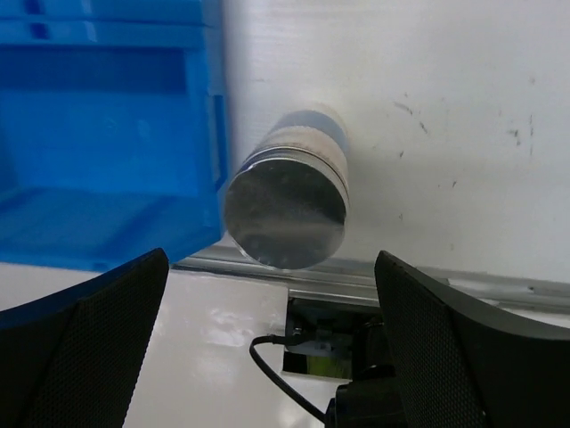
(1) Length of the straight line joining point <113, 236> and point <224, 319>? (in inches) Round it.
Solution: 7 in
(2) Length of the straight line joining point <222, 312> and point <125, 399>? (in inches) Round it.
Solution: 11 in
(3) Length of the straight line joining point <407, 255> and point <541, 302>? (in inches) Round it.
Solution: 5 in
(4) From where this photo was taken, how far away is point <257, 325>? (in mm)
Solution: 381 mm
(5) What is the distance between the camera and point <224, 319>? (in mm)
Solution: 383 mm
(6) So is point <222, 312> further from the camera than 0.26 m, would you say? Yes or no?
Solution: Yes
